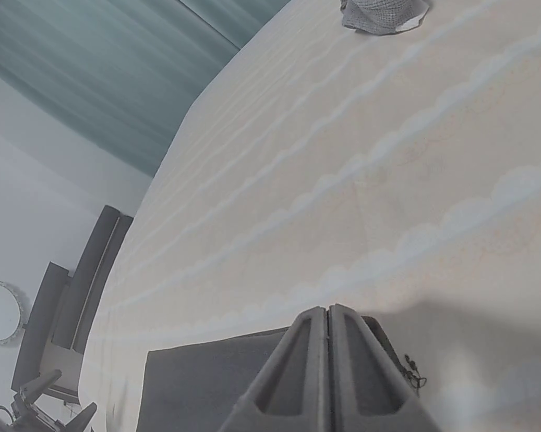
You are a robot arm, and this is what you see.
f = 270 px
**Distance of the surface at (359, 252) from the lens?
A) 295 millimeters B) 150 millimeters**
B

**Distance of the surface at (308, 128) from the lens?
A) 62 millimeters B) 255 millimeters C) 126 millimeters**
B

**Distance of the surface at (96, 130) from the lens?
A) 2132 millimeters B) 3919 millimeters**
A

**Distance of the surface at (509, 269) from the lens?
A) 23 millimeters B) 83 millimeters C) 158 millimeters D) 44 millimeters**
B

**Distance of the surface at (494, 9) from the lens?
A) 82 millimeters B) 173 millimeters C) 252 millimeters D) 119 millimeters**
D

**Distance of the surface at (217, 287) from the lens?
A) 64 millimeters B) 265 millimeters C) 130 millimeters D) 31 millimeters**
B

